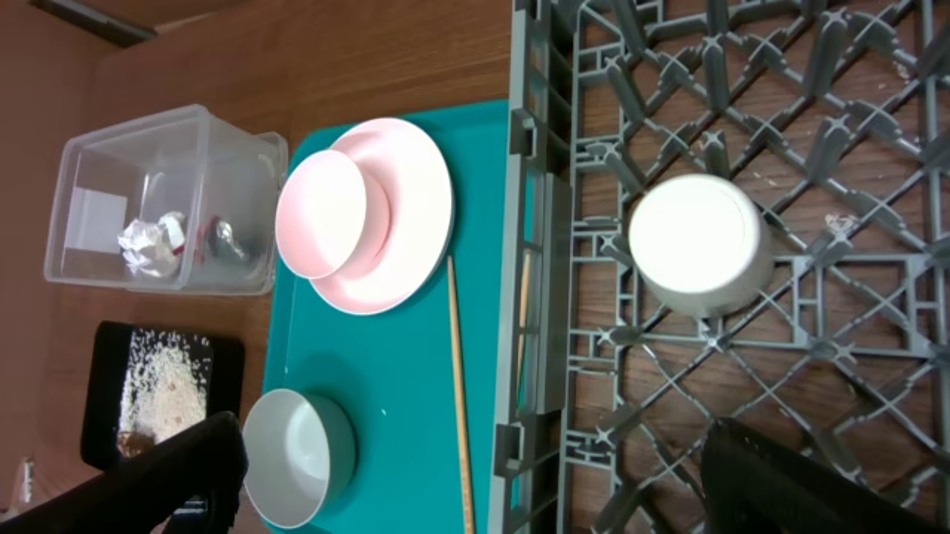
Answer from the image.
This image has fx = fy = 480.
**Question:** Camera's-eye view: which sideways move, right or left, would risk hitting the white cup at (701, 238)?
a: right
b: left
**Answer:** a

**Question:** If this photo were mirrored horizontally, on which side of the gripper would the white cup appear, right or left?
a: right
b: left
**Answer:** b

